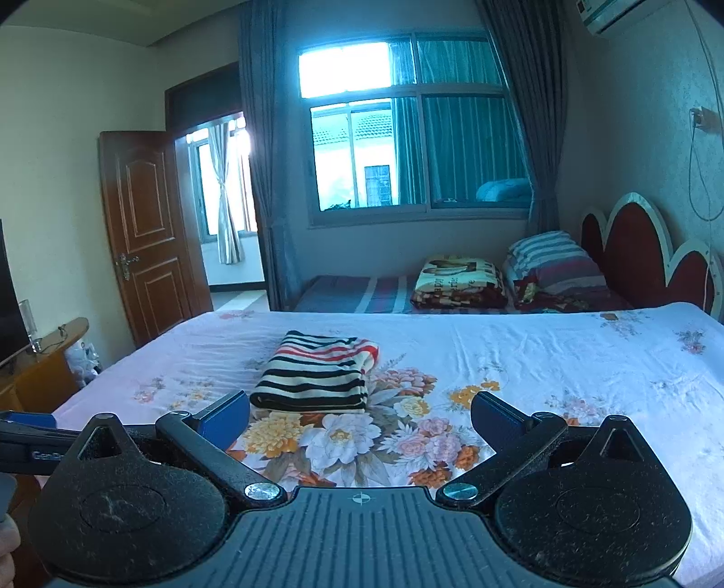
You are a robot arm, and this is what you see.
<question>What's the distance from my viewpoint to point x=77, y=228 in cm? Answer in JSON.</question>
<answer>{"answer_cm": 157}</answer>
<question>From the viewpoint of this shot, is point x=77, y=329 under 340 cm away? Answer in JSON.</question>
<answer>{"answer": true}</answer>
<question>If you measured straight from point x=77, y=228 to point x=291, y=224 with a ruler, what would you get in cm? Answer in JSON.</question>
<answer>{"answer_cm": 158}</answer>
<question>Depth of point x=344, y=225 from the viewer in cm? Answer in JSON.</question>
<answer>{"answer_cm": 235}</answer>
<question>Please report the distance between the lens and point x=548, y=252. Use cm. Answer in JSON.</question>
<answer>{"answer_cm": 169}</answer>
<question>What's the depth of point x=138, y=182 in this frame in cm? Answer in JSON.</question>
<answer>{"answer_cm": 197}</answer>
